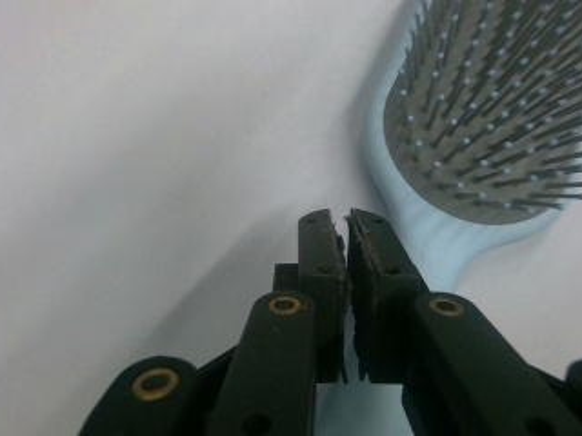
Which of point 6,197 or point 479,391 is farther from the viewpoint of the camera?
point 6,197

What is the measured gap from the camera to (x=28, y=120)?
0.137 metres

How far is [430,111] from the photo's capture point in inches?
3.93

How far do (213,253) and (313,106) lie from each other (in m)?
0.062

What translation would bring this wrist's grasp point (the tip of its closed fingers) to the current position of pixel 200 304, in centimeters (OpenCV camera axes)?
(-4.2, 1.9, 1.1)

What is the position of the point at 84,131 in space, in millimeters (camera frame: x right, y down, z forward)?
(-70, -29, 136)

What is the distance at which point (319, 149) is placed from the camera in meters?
0.137

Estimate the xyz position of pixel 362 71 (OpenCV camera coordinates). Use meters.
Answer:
(0.027, -0.054, 0.145)

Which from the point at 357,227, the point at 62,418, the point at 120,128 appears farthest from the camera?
the point at 120,128

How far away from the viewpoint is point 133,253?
0.127m

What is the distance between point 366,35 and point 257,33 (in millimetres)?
41

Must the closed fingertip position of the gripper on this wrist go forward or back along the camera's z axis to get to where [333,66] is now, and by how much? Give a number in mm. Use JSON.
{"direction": "forward", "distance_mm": 32}

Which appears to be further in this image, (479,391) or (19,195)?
(19,195)

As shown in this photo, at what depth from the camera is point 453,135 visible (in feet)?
0.325

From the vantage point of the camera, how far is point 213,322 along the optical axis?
123 millimetres

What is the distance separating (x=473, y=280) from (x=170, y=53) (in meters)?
0.133

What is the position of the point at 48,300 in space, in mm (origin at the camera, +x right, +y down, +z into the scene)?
(-74, 25, 123)

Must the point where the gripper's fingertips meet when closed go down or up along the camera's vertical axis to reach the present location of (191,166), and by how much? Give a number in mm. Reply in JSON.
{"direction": "up", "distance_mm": 25}

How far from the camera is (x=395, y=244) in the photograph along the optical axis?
84 millimetres

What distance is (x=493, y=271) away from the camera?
12.9cm

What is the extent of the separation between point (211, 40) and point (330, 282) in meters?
0.111

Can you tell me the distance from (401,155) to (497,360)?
5.9cm

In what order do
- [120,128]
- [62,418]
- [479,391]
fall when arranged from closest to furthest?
[479,391] < [62,418] < [120,128]

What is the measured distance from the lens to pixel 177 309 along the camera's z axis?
124 mm

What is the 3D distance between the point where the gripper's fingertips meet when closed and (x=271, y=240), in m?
0.026

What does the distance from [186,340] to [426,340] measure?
0.082m

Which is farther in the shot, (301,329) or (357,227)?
(357,227)
